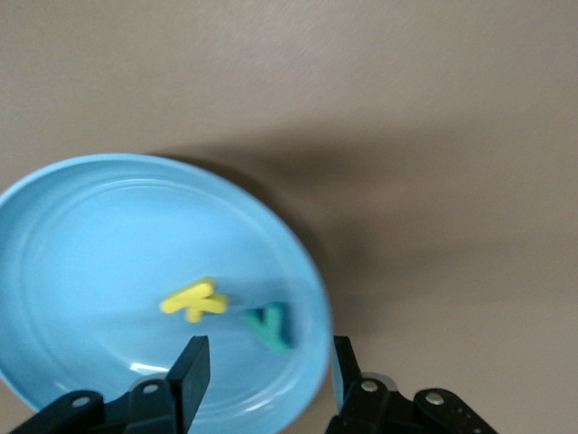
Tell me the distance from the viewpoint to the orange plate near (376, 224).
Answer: I can't find the orange plate in this picture.
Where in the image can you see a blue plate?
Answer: (91, 227)
